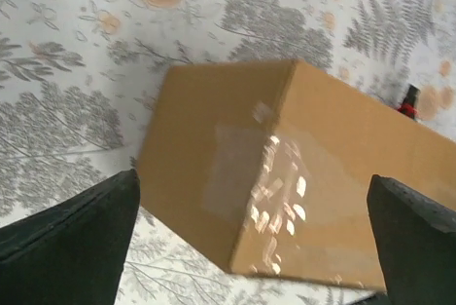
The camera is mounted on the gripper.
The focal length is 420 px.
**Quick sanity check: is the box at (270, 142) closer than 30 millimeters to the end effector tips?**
no

